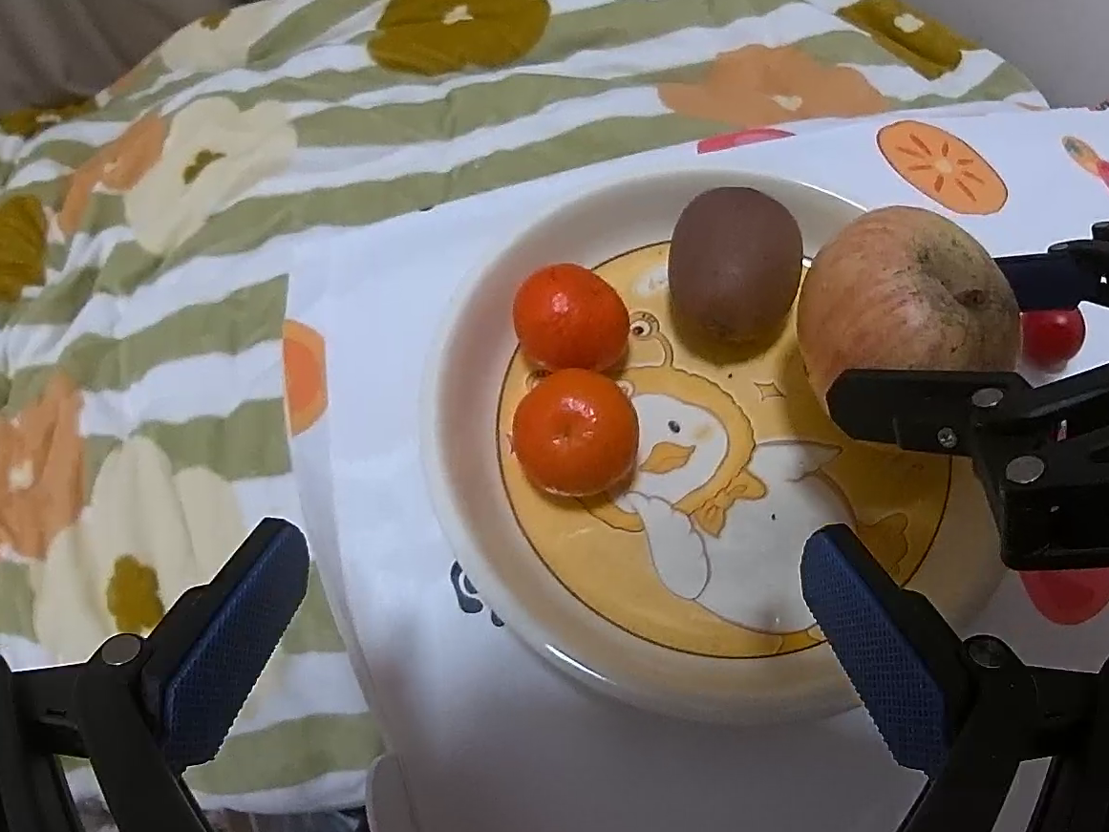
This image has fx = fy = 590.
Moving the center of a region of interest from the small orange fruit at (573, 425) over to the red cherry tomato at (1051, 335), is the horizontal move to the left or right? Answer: right
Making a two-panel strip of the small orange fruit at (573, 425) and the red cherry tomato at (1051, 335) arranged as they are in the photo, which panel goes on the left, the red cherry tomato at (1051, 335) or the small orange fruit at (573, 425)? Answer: the small orange fruit
